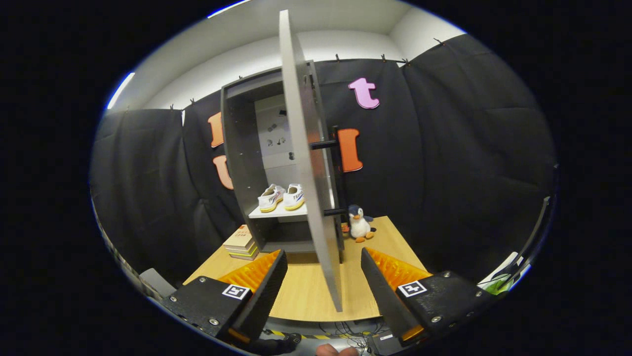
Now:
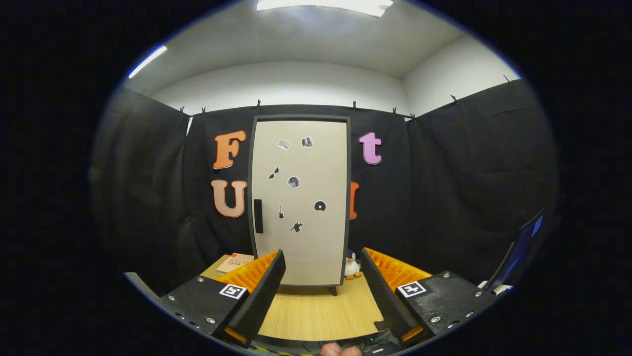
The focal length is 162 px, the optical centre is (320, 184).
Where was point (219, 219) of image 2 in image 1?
[227, 193]
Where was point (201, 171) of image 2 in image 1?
[202, 153]
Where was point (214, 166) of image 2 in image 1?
[212, 145]
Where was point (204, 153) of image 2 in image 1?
[202, 136]
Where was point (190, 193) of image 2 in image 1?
[193, 177]
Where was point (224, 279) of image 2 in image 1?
on the gripper
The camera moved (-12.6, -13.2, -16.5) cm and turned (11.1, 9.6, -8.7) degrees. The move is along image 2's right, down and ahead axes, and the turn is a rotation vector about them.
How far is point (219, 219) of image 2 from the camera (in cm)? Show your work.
Same point in image 1: (227, 193)
Lens distortion: too large to triangulate
Depth by eye ≈ 106.7 cm
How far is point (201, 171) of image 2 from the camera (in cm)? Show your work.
Same point in image 1: (202, 153)
Lens distortion: too large to triangulate
Depth by eye ≈ 104.6 cm
